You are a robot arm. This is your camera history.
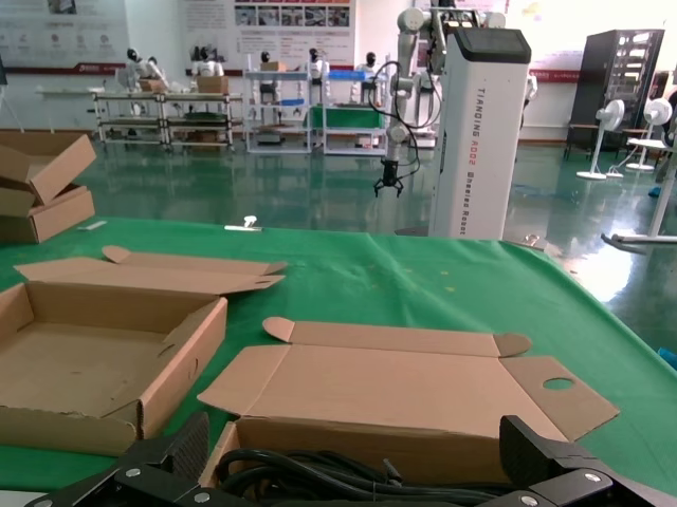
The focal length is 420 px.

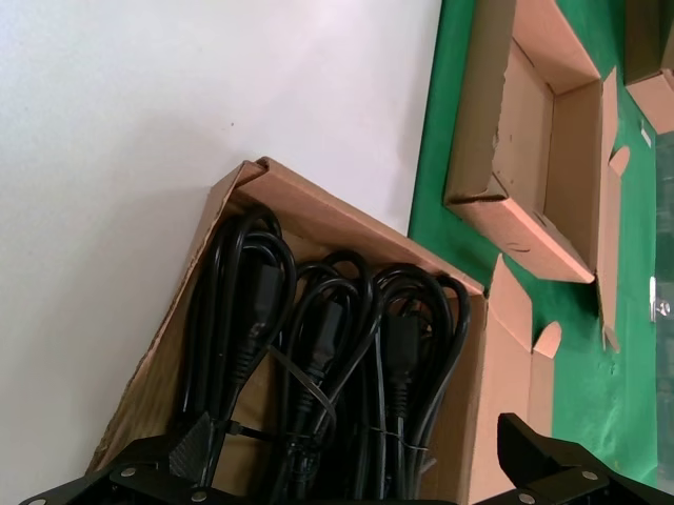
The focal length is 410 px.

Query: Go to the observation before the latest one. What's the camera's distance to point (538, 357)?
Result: 1.4 ft.
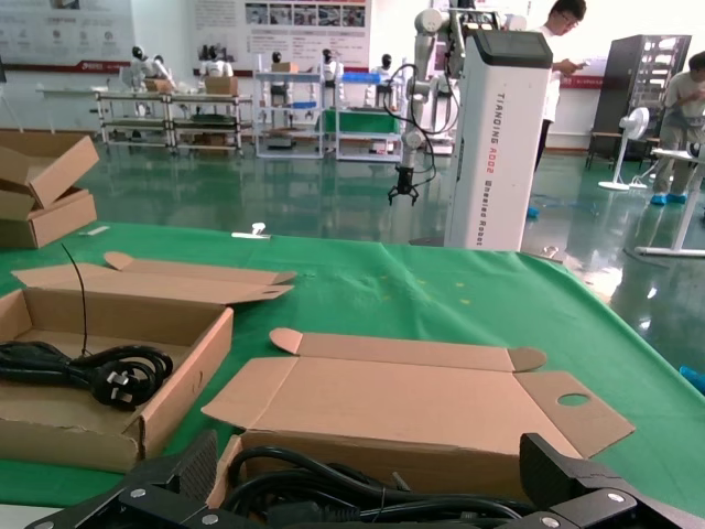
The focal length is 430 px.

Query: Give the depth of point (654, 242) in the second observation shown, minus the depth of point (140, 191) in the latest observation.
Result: -9.9 ft.
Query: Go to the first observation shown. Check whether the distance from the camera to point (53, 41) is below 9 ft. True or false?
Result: False.
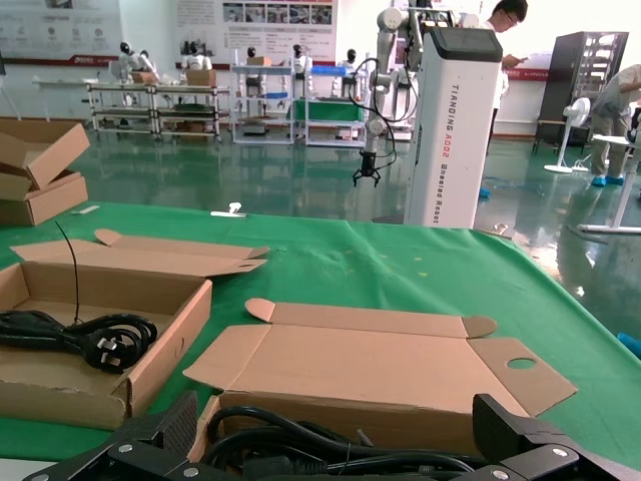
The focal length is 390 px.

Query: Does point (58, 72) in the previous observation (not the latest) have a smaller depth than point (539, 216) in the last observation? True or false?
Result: False.
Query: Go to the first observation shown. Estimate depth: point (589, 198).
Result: 12.4 ft.
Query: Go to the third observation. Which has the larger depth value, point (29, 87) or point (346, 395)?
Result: Point (29, 87).
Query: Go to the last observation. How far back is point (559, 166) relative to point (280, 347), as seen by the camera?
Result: 12.6 ft.
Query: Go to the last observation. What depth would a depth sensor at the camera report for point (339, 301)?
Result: 1.7 ft.
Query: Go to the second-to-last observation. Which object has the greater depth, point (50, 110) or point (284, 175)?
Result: Point (50, 110).
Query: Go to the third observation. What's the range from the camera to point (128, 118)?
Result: 17.7 ft.
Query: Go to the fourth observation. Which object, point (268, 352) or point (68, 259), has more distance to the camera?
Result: Point (68, 259).
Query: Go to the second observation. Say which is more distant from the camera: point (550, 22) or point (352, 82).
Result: Point (550, 22).
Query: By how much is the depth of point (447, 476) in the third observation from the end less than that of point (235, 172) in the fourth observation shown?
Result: 11.9 ft.
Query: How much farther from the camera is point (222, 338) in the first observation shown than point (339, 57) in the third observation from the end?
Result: 0.6 ft.
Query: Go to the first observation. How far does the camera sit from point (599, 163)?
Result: 15.6 ft.
